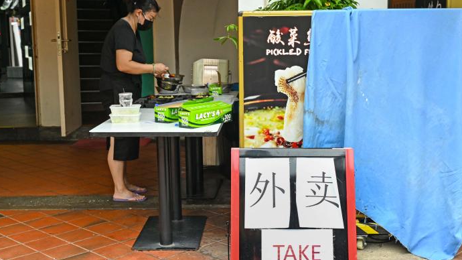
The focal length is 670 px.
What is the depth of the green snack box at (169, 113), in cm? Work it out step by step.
Opposite edges: (154, 109), (179, 109)
Actual size ≈ 18.8 cm
Size in the image = 179 - 154 = 25 px
Depth = focal length × actual size / size in the image = 670 × 18.8 / 25 = 503.8 cm
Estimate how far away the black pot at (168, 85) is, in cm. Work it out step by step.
Opposite edges: (157, 82), (180, 82)
Actual size ≈ 21.1 cm
Size in the image = 180 - 157 = 23 px
Depth = focal length × actual size / size in the image = 670 × 21.1 / 23 = 614.7 cm
